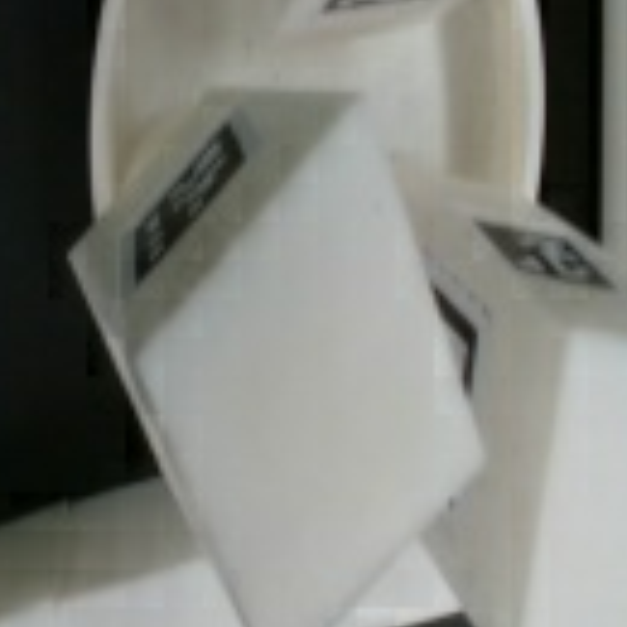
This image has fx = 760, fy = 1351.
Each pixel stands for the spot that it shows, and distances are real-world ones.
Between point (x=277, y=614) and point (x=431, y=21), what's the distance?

0.110m.

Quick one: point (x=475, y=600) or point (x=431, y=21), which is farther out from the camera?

Point (x=431, y=21).

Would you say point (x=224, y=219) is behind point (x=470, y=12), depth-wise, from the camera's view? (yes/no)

No.

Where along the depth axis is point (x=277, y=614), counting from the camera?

0.105m.

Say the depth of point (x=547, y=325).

0.123m.

